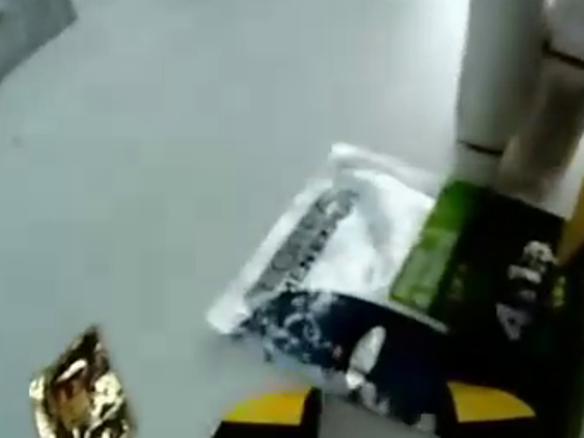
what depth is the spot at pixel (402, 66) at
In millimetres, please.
The camera is 252 millimetres from the spot at pixel (402, 66).
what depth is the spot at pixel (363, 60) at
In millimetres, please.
The camera is 266 millimetres from the spot at pixel (363, 60).
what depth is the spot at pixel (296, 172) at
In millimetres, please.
The camera is 200 millimetres from the spot at pixel (296, 172).
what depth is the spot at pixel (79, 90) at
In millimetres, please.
The camera is 376 millimetres from the spot at pixel (79, 90).
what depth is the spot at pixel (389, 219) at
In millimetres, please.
The camera is 165 millimetres from the spot at pixel (389, 219).
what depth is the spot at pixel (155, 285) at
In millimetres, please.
The camera is 174 millimetres from the spot at pixel (155, 285).
